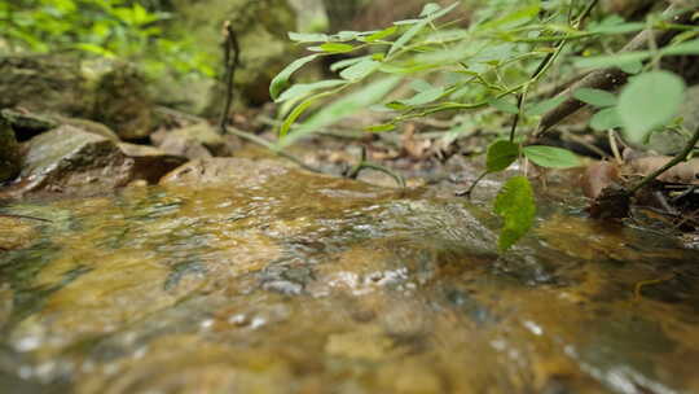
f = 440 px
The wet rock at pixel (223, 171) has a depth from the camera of 60 centimetres.
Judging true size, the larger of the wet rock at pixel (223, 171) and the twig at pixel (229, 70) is the twig.
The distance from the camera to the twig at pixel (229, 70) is 84 centimetres.
